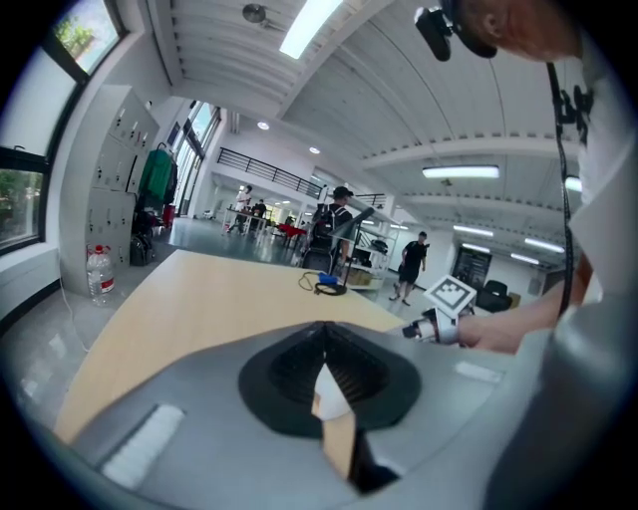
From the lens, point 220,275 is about 0.56m away.
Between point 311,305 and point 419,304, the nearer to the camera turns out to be point 311,305.
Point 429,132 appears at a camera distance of 1.48m.
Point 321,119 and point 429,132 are 1.63m apart.
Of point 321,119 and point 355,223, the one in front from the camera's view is point 355,223.
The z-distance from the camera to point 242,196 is 4.17m.
